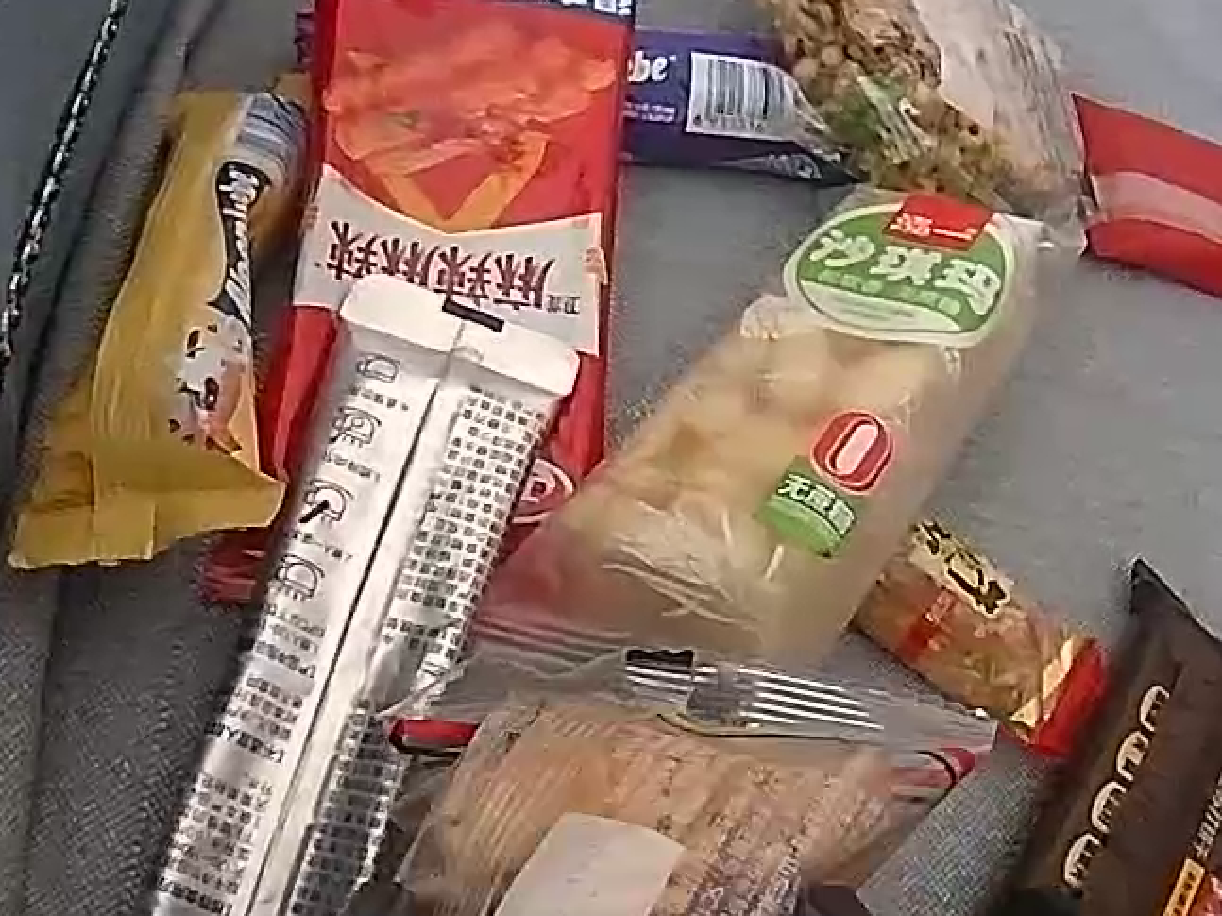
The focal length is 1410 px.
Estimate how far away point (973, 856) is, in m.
0.235
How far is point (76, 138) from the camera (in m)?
0.206
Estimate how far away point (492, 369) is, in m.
0.225
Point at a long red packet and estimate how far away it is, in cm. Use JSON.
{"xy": [467, 148], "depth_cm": 23.9}
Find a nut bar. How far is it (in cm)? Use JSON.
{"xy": [901, 55], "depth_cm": 25.6}
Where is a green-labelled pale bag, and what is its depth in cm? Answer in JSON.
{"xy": [811, 433], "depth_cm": 22.4}
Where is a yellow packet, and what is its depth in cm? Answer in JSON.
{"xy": [167, 373], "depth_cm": 18.5}
